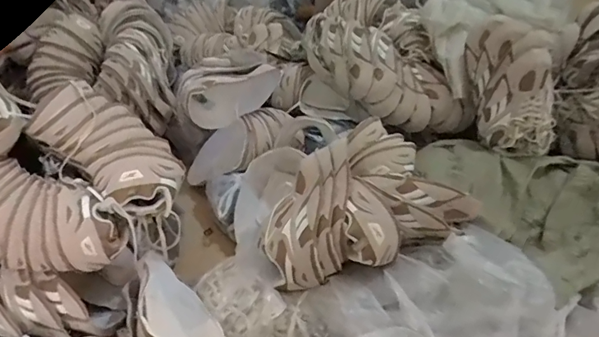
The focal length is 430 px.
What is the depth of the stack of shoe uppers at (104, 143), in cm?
81.5
